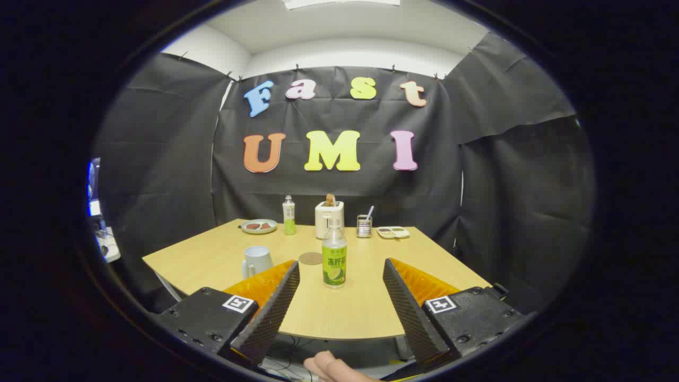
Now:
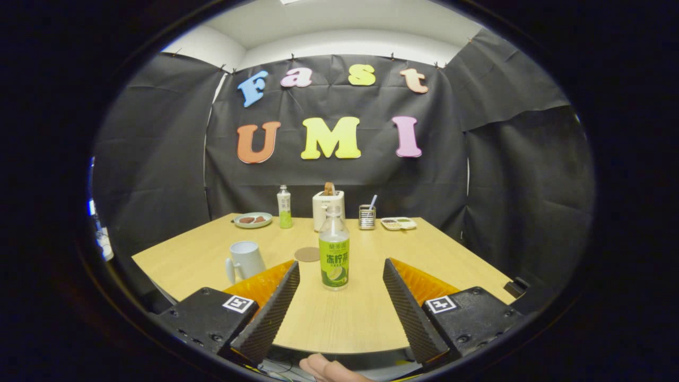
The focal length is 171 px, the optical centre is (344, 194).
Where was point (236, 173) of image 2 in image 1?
[243, 181]
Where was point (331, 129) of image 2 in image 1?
[333, 142]
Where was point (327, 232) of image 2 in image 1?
[328, 240]
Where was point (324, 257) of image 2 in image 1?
[326, 260]
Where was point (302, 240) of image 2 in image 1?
[305, 245]
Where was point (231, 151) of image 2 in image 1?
[238, 160]
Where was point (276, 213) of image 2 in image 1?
[280, 221]
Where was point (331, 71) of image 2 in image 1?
[334, 83]
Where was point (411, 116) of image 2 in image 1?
[409, 130]
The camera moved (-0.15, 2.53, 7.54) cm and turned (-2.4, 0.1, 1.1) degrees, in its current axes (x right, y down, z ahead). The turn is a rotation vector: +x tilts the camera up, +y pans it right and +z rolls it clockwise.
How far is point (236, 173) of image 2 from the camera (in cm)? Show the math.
In image 1: (243, 181)
Lens distortion: too large to triangulate
Depth ≈ 95.5 cm
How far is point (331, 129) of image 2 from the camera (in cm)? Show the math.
In image 1: (333, 142)
Lens distortion: too large to triangulate
Depth ≈ 96.5 cm
